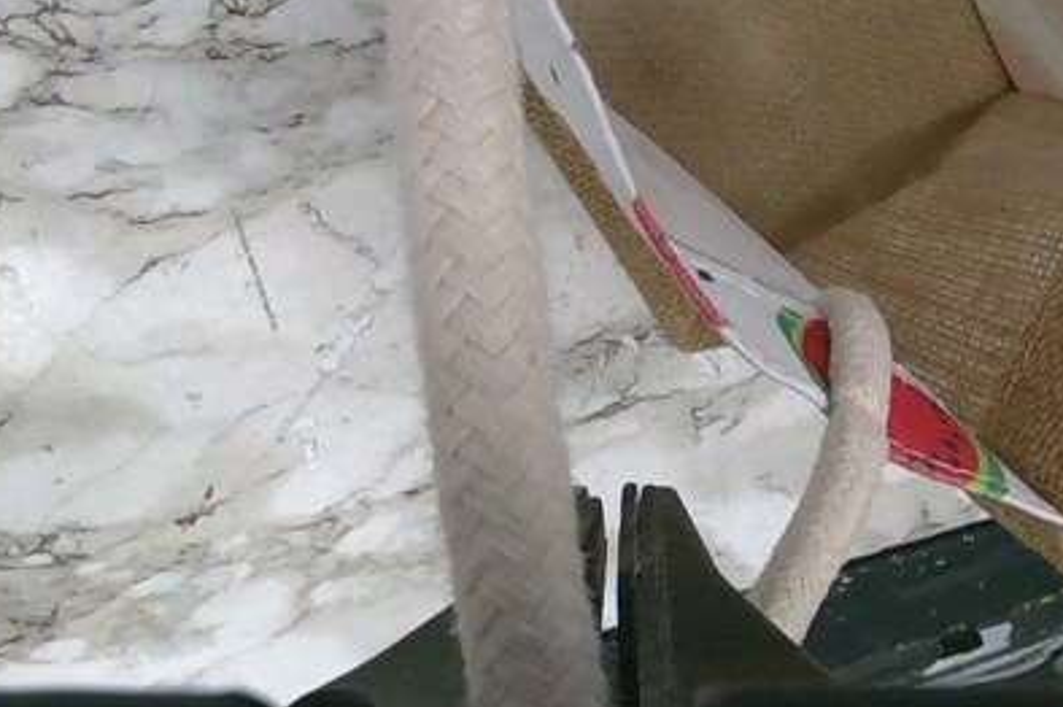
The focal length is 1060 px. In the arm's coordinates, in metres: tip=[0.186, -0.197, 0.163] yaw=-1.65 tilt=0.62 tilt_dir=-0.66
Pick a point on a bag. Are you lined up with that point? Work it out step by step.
Bag: at (772, 98)
Spot straight below the gripper: (428, 255)
Error right in the image ≈ 0.097 m
Error up in the image ≈ 0.036 m
Image right, in the arm's axes = (cos(yaw), sin(yaw)) = (cos(-1.65), sin(-1.65)) = (-0.079, -0.997)
Image up, in the arm's axes = (-sin(yaw), cos(yaw)) = (0.997, -0.079)
Move = error right * image right + error up * image up = 0.097 * (-0.079, -0.997) + 0.036 * (0.997, -0.079) = (0.028, -0.100) m
Target = tip + move = (0.186, -0.197) + (0.028, -0.100) = (0.214, -0.297) m
Length of the move = sqrt(0.028^2 + (-0.100)^2) = 0.104 m
Lined up (within 0.02 m)? 0.104 >= 0.02, so no
